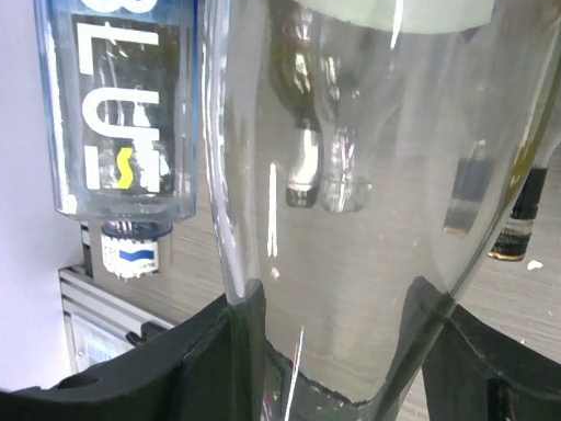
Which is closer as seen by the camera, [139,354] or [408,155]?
[139,354]

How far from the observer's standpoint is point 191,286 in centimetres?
58.8

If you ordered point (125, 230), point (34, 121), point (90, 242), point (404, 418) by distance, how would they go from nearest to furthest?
1. point (125, 230)
2. point (404, 418)
3. point (34, 121)
4. point (90, 242)

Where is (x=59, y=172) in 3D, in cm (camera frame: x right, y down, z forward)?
(-9.3, -1.6, 21.7)

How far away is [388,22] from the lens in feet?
0.429

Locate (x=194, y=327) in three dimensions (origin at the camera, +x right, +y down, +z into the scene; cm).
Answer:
(-1.8, 2.5, 10.5)

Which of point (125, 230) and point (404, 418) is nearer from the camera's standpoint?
point (125, 230)

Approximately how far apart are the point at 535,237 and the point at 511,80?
22.0 cm

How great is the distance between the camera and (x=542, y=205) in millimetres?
313

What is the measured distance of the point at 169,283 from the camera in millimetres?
615

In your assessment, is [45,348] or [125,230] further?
[45,348]

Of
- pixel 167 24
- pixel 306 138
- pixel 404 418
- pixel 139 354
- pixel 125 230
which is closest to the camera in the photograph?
pixel 139 354

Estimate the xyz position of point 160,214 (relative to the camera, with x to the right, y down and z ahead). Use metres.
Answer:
(-0.053, 0.002, 0.224)

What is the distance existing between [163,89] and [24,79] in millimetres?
592

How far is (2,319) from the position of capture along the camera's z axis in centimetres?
74.3

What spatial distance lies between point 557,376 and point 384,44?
98mm

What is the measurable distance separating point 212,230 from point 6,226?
35.5cm

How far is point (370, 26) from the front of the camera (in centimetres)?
13.2

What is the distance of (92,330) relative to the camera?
2.508ft

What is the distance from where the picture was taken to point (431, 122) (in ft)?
0.454

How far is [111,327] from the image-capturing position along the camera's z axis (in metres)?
0.722

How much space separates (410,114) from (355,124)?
1.7 cm

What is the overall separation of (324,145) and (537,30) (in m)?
0.072
